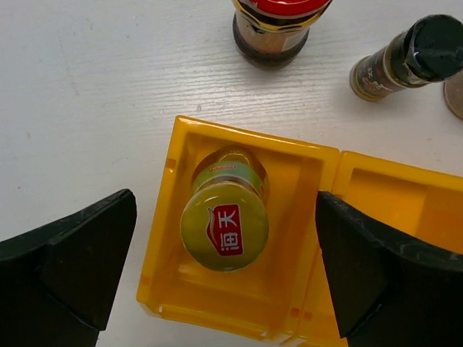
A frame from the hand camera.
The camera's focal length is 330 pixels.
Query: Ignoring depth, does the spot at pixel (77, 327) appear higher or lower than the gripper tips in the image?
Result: Lower.
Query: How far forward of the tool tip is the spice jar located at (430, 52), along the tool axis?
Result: Approx. 95 millimeters.
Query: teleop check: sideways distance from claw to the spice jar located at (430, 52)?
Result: Right by 123 millimeters.
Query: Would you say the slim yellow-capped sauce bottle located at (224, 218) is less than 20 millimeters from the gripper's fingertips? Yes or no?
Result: No.
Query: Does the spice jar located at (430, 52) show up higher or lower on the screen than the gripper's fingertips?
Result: Higher.
